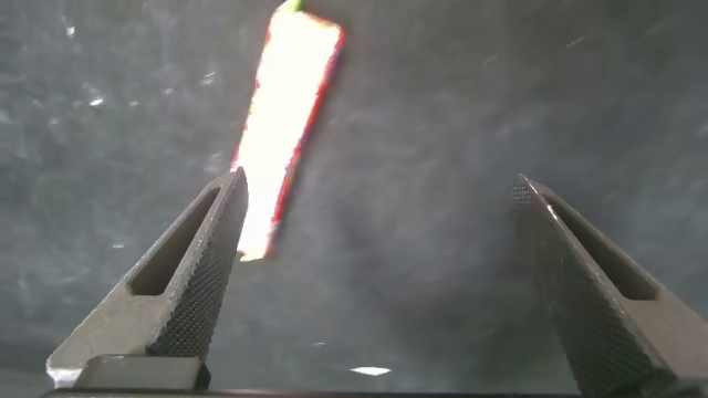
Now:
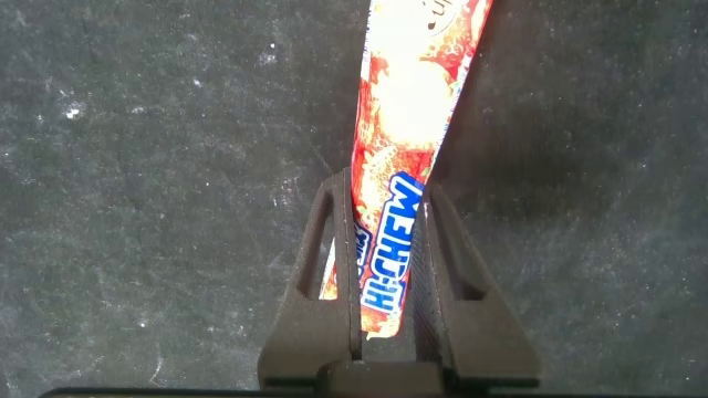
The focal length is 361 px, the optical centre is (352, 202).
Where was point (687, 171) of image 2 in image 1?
[441, 167]
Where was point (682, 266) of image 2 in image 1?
[451, 229]
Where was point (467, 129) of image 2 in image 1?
[317, 131]
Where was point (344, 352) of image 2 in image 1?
on the gripper
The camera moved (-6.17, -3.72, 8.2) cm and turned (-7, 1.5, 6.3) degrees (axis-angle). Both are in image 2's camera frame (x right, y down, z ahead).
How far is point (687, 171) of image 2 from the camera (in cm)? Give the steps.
Same point in image 1: (441, 167)
Lens distortion: small
Without the rotation = (441, 167) rotated by (7, -1.5, -6.3) degrees = (426, 113)
Parallax in x = 426 - 687 = -261 px
Pixels from centre = 426 - 352 = 74 px
Depth = (focal length × move right - pixels from centre × move ahead) / parallax = (361 × (-6.17) - 74 × 8.2) / (-261) = (-2227.37 - 606.8) / (-261) = -2834.17 / (-261) = 10.9 cm
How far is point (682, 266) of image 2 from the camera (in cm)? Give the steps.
Same point in image 1: (451, 229)
Lens distortion: small
Without the rotation = (451, 229) rotated by (7, -1.5, -6.3) degrees = (441, 174)
Parallax in x = 441 - 682 = -241 px
Pixels from centre = 441 - 352 = 89 px
Depth = (focal length × move right - pixels from centre × move ahead) / parallax = (361 × (-6.17) - 89 × 8.2) / (-241) = (-2227.37 - 729.8) / (-241) = -2957.17 / (-241) = 12.3 cm
